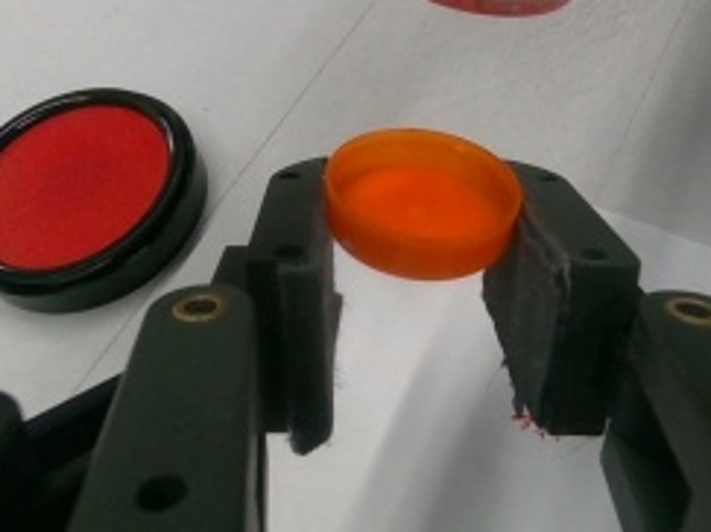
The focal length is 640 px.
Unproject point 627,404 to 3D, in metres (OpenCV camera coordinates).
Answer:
(0.029, 0.015, 0.067)

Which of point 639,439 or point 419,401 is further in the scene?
point 419,401

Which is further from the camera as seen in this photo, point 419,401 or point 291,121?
point 291,121

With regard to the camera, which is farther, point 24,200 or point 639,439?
point 24,200

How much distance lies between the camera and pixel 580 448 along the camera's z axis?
0.132m

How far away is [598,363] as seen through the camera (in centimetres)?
7.1

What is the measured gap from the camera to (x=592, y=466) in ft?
0.425

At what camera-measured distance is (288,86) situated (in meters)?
0.199

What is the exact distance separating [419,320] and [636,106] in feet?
0.291

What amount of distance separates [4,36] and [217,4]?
0.080 m

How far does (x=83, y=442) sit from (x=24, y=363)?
0.362 ft

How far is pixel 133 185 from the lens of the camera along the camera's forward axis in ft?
0.559

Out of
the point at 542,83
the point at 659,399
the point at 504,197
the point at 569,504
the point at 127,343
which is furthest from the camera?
the point at 542,83

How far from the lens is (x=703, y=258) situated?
0.491ft

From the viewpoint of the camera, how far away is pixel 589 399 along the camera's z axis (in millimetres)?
72

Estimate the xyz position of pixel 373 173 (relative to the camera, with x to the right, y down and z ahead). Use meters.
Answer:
(0.002, -0.013, 0.087)

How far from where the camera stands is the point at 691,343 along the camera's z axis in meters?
0.061

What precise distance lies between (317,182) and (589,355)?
0.041 metres

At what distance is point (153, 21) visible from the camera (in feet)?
0.736

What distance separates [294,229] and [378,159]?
0.063 ft

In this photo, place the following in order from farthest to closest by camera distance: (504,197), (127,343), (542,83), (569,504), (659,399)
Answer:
(542,83)
(127,343)
(569,504)
(504,197)
(659,399)

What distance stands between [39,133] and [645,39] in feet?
0.593

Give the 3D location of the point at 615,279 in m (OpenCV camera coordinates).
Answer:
(0.027, 0.001, 0.066)
